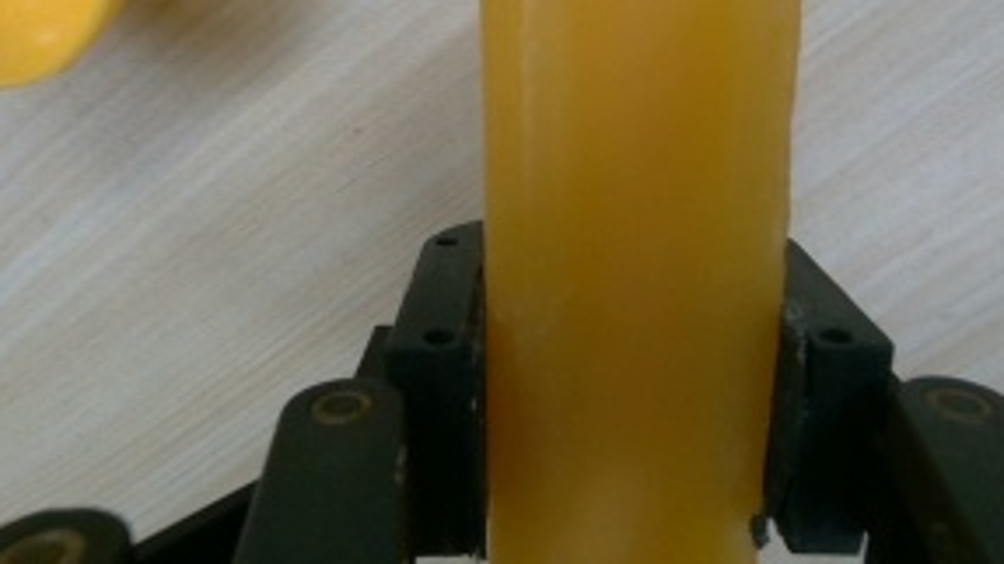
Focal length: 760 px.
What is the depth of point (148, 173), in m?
0.173
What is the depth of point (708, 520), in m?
0.080
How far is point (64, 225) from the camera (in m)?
0.174
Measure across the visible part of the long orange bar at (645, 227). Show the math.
True size ~ 3.1 cm
Edge pixels: (488, 227), (785, 227)
Size in the image = 785 - 488 = 297 px
